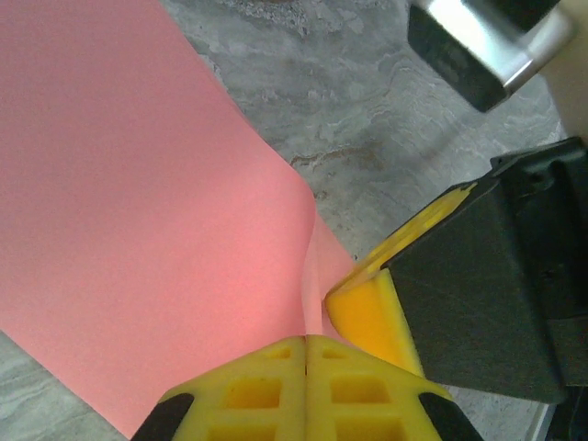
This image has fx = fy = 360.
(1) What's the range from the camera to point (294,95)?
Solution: 6.0 in
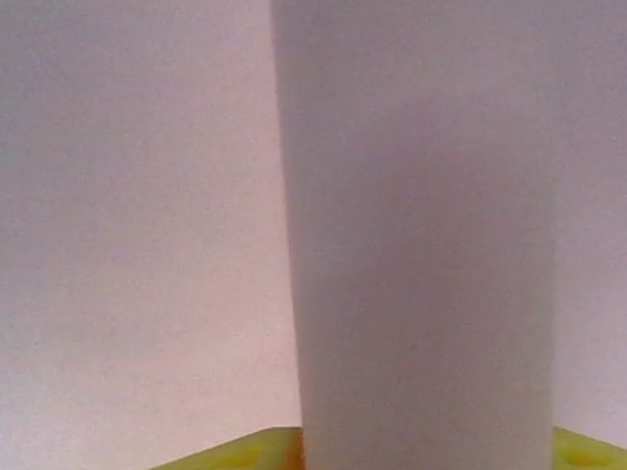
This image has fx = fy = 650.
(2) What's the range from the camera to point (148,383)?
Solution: 4.3 in
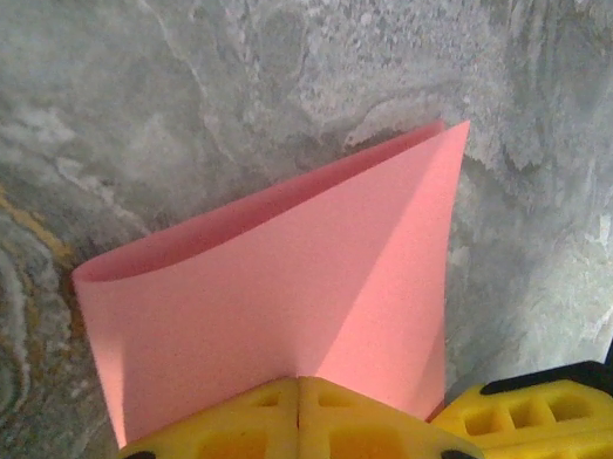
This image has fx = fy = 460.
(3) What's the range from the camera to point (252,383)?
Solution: 3.4 in
